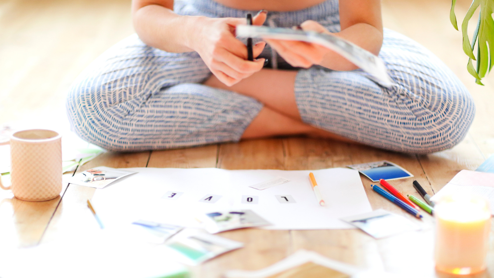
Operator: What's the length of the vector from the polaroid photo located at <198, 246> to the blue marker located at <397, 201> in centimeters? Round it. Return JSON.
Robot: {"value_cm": 32}
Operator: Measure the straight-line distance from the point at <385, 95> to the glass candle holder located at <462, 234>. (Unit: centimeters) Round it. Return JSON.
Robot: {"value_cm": 46}
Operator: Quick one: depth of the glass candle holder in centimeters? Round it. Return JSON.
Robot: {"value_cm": 85}
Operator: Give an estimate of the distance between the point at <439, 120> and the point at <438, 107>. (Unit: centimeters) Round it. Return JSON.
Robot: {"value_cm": 2}
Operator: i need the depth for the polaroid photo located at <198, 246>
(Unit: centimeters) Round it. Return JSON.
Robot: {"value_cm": 93}
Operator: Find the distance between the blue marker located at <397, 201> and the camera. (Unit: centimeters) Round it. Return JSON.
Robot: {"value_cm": 106}
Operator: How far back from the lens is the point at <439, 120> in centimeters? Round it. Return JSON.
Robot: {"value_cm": 124}
